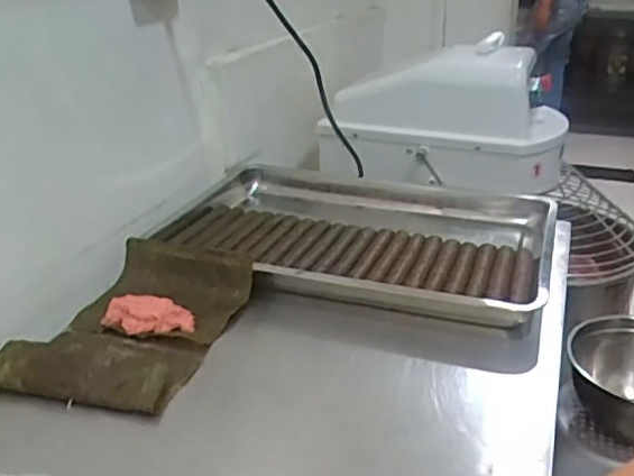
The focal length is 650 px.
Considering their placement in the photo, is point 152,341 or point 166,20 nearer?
point 152,341

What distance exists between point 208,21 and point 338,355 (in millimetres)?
665

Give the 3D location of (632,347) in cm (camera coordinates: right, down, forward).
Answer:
(59.9, 20.8, 120.5)

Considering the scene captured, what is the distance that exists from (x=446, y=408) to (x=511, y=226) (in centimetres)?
47.1

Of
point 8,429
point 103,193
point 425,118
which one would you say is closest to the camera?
point 8,429

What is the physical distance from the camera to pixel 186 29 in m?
1.127

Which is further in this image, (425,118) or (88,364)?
(425,118)

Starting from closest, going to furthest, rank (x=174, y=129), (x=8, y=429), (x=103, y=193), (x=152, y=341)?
(x=8, y=429)
(x=152, y=341)
(x=103, y=193)
(x=174, y=129)

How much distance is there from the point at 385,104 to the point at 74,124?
0.628 metres

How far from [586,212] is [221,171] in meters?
0.784

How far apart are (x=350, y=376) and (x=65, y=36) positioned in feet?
1.918

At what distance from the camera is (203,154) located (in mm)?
1185

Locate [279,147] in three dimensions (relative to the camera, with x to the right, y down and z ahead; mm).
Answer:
(-82, -202, 1458)

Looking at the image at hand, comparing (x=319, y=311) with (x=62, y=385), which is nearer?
(x=62, y=385)

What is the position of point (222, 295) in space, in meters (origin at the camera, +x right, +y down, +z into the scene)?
(-0.126, 0.078, 0.877)

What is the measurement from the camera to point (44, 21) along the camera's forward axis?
85.3 cm

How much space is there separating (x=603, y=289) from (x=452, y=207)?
44.7 centimetres

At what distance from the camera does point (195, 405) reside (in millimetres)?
709

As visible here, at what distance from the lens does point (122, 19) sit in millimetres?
960

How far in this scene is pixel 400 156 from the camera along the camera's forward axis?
1.359 meters

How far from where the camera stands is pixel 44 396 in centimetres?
70.5

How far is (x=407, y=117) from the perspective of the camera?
1321 mm

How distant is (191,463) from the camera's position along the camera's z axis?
2.074ft
